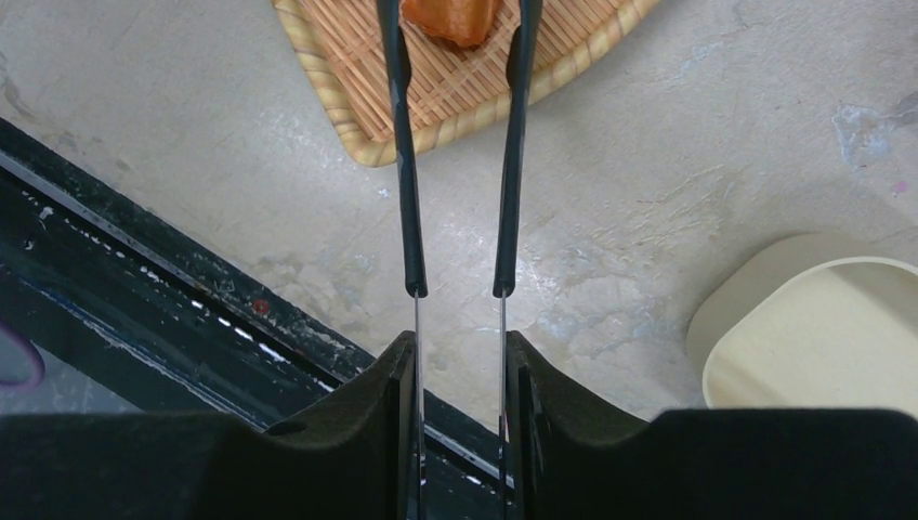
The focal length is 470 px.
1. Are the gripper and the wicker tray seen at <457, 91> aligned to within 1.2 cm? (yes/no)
No
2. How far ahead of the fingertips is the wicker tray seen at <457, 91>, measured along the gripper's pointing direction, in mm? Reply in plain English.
To be level with the wicker tray seen at <457, 91>, the gripper must still advance 115 mm.
